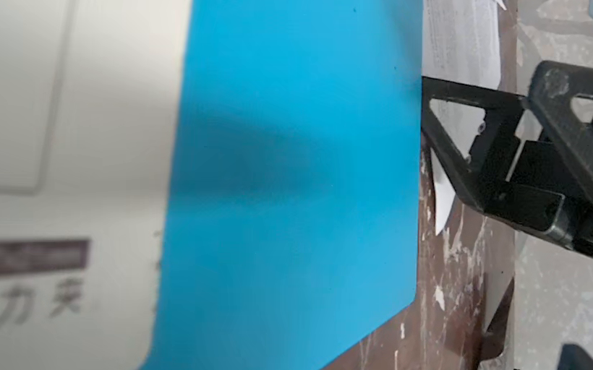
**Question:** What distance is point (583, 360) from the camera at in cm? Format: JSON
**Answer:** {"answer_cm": 8.4}

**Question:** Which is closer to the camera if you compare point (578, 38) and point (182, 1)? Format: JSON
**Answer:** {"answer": "point (182, 1)"}

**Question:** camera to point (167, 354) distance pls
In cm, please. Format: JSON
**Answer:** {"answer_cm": 8.7}

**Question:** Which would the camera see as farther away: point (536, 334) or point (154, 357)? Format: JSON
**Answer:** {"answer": "point (536, 334)"}

